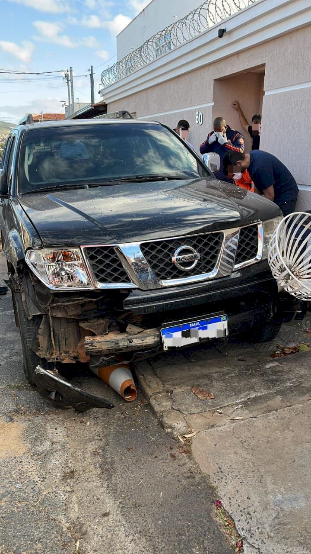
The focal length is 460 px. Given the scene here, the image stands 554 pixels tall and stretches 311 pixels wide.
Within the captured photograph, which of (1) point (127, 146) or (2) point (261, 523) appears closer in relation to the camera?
(2) point (261, 523)

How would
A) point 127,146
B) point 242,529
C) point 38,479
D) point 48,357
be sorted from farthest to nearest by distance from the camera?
point 127,146 > point 48,357 > point 38,479 > point 242,529

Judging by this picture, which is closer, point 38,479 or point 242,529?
point 242,529

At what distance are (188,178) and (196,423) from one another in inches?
84.6

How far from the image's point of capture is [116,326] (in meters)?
2.87

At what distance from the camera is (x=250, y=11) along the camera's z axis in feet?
22.1

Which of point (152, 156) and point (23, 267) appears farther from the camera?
point (152, 156)

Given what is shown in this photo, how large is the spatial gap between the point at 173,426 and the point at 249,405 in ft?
1.78

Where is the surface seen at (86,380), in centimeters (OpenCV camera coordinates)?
(-53, 80, 351)

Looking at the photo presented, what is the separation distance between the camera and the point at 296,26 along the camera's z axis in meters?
5.73

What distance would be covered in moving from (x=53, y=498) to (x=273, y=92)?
5.97m

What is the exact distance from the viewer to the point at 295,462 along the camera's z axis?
96.6 inches

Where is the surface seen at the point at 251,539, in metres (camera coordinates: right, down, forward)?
(0.42, 1.15, 2.01)

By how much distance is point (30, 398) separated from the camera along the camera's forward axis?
3260 millimetres

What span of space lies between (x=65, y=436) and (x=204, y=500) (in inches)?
39.0

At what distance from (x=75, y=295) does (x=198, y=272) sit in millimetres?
792

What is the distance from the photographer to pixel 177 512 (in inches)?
86.1

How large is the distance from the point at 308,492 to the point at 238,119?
770 cm

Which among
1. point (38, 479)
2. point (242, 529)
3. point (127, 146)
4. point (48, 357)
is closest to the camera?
point (242, 529)

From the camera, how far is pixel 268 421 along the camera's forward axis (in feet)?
9.24

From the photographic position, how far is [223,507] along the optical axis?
2203mm

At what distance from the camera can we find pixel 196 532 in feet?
6.79

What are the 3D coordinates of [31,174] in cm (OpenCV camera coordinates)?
(-104, -86, 383)
